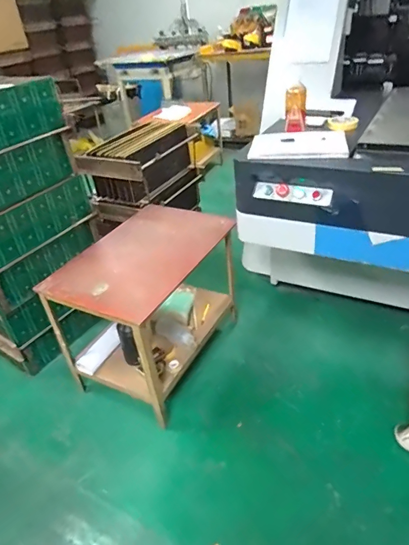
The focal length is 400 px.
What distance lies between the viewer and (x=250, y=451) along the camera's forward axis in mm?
1299

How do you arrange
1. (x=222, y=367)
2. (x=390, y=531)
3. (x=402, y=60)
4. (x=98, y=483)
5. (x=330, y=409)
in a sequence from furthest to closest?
(x=402, y=60) → (x=222, y=367) → (x=330, y=409) → (x=98, y=483) → (x=390, y=531)

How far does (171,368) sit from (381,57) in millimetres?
1662

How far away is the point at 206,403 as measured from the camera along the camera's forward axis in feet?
4.742

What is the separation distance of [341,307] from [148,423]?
97.3cm

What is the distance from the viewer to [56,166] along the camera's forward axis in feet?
4.976

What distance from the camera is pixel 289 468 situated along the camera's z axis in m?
1.252

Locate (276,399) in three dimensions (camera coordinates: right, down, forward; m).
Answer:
(0.258, 0.457, 1.424)

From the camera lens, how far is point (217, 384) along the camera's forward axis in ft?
4.923

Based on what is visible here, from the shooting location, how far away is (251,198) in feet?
4.171

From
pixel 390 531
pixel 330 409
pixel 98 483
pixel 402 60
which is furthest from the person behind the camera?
pixel 402 60

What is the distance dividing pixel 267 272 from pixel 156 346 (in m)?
0.697

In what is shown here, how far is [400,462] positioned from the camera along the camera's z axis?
122.9cm

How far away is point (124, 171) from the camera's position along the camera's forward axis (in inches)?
69.14

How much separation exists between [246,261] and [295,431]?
2.817ft

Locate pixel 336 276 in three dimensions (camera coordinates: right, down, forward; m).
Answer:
(0.587, 0.017, 1.776)

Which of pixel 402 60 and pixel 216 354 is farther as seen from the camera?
pixel 402 60

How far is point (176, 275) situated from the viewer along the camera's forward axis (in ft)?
4.241

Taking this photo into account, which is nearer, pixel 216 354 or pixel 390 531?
pixel 390 531

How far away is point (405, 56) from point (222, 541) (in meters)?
2.082

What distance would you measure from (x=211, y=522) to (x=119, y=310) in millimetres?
664

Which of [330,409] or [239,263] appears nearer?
[330,409]

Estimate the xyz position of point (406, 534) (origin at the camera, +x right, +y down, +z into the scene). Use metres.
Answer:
(0.543, 0.705, 1.071)
